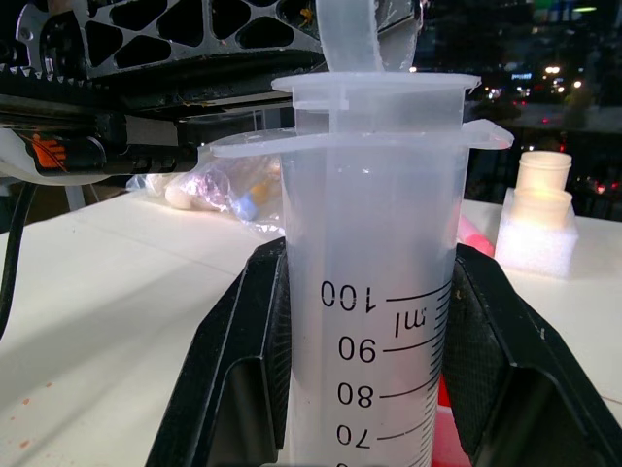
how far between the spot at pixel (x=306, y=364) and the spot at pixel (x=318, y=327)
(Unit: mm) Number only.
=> 10
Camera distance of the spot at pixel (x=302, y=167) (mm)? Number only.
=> 68
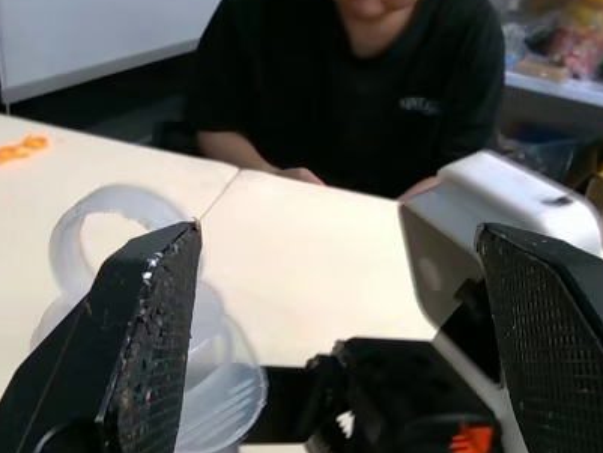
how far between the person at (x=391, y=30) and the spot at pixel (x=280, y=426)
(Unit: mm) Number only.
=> 739
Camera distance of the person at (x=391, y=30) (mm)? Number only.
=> 829
